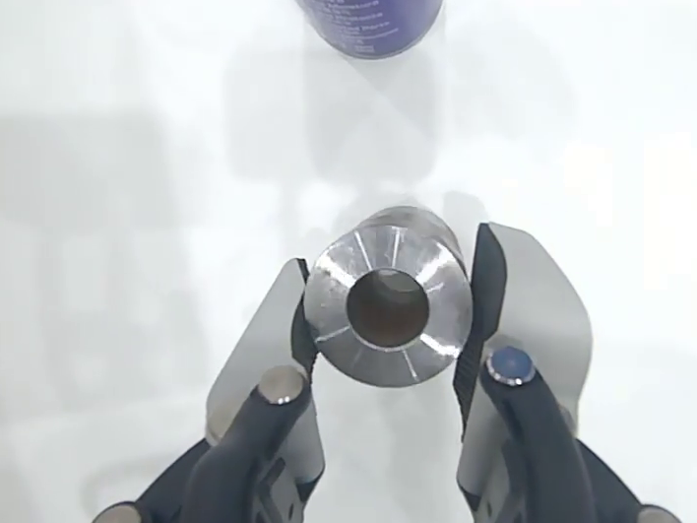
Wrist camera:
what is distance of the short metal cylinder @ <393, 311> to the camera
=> 103 millimetres
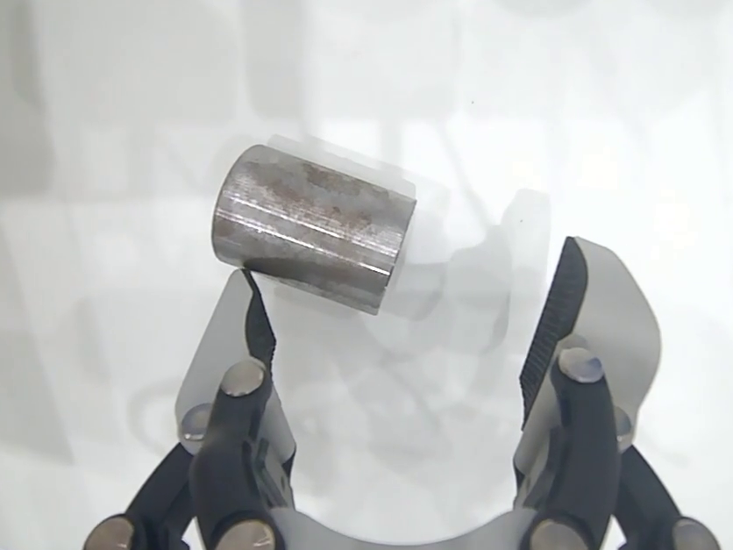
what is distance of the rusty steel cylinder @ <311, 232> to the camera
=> 117 millimetres
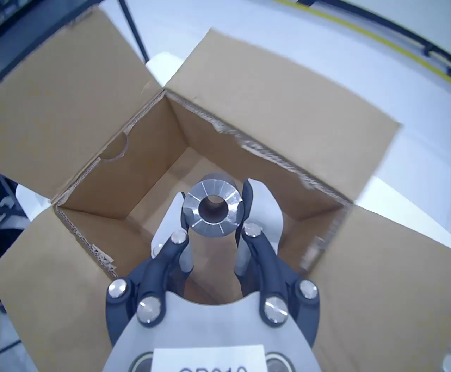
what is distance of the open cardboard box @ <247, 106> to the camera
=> 227 millimetres
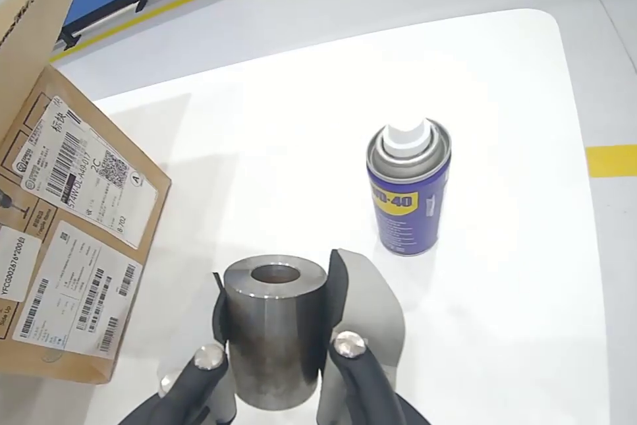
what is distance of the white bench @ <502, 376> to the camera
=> 191 millimetres
